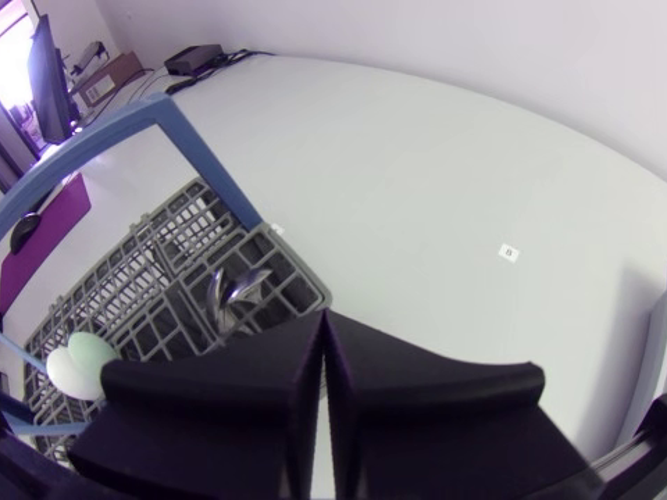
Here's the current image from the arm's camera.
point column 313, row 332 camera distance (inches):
3.1
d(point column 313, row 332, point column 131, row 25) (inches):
78.3
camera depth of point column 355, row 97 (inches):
18.2
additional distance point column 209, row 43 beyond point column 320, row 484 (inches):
25.9
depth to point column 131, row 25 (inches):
45.1
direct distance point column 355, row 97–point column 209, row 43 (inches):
29.3
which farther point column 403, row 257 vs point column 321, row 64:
point column 321, row 64
